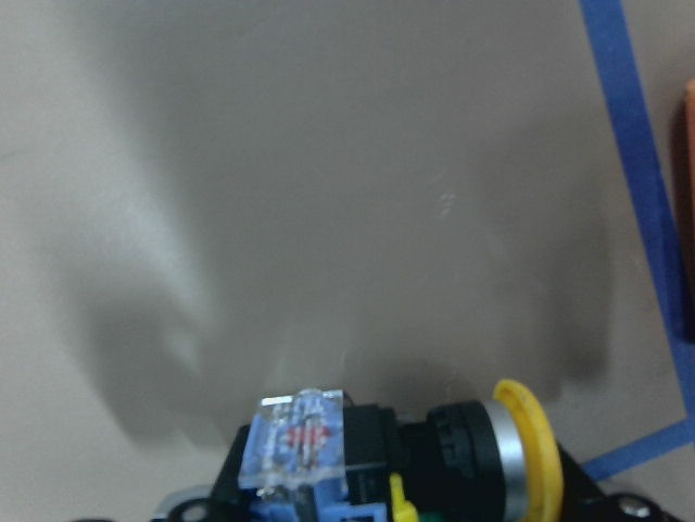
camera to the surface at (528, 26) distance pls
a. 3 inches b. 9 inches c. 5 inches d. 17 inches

c. 5 inches

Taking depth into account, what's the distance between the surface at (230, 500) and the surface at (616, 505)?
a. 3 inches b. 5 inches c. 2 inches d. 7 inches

a. 3 inches

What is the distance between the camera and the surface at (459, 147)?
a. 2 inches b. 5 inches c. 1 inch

b. 5 inches

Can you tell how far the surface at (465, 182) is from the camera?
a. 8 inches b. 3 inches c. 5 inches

c. 5 inches

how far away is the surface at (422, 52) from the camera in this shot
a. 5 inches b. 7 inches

a. 5 inches

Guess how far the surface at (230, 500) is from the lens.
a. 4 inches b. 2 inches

a. 4 inches

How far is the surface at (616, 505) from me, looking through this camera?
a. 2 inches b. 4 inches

b. 4 inches

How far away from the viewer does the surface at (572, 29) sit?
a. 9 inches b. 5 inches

b. 5 inches

